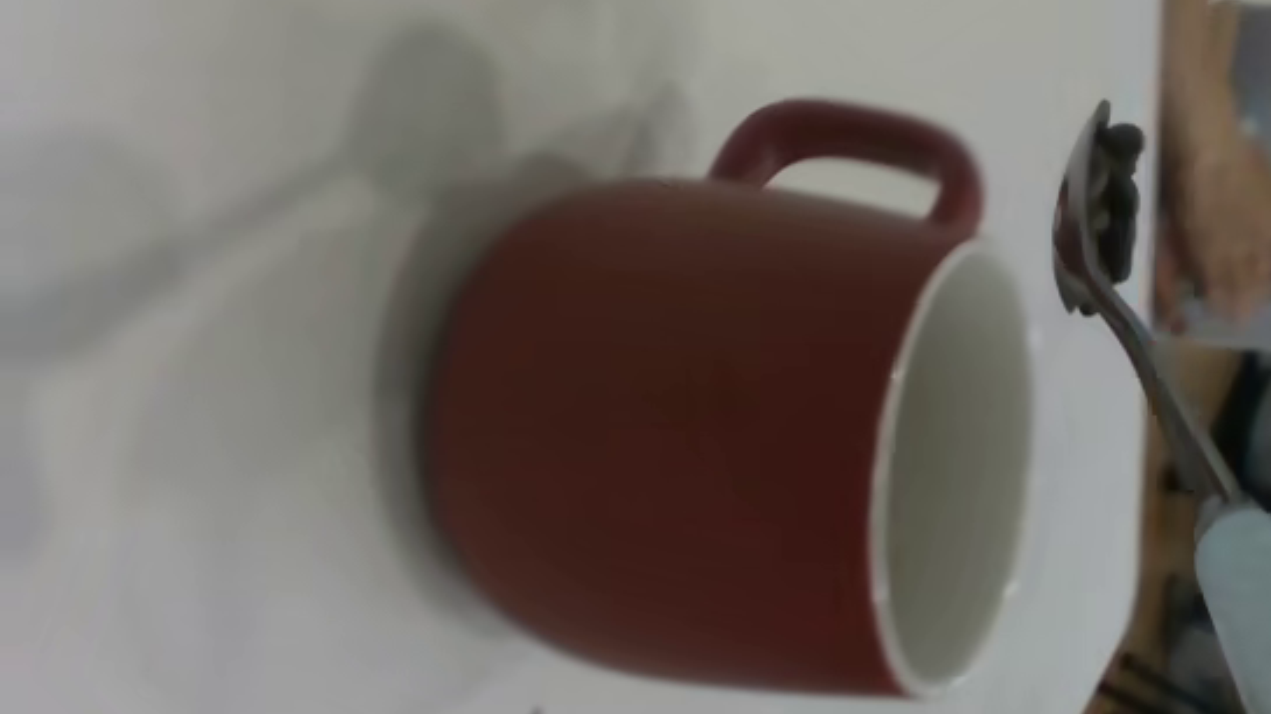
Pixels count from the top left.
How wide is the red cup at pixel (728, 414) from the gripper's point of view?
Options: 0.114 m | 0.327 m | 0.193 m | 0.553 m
0.114 m
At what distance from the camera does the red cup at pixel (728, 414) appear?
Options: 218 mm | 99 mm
218 mm
